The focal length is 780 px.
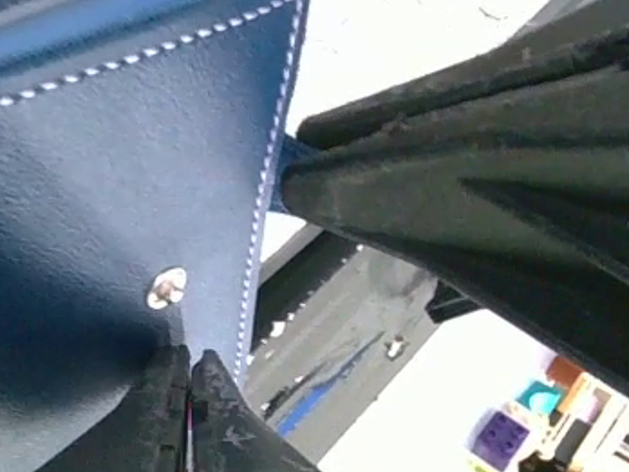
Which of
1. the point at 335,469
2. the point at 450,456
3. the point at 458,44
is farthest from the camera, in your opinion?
the point at 450,456

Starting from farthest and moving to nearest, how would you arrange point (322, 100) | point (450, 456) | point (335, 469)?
point (450, 456) → point (335, 469) → point (322, 100)

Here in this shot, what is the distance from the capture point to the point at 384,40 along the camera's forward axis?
0.204 metres

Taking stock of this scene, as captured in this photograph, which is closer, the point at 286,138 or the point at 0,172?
the point at 0,172

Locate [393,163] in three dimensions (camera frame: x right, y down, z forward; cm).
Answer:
(1.2, -1.2, 13.2)

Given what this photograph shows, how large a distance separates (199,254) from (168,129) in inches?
1.13

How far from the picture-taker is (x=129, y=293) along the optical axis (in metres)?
0.124

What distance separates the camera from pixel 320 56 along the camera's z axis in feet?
0.600

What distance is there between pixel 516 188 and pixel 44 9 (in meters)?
0.076

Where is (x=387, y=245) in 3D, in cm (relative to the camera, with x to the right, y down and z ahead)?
(1.3, 0.2, 14.9)

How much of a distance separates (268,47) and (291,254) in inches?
4.78

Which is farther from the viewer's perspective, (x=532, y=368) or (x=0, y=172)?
(x=532, y=368)

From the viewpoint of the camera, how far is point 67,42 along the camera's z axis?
9.6cm

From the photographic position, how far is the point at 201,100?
0.113m

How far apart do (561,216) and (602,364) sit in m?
0.031

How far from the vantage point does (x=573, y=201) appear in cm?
12.8

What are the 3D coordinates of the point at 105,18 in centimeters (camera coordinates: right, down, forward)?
(-2.8, -2.9, 10.2)

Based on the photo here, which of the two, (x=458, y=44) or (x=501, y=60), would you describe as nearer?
(x=501, y=60)

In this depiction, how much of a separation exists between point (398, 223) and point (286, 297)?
0.098 m

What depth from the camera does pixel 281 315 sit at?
0.237m

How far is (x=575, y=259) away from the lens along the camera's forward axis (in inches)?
5.47

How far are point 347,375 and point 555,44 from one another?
0.644ft

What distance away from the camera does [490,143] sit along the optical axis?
12.2 centimetres
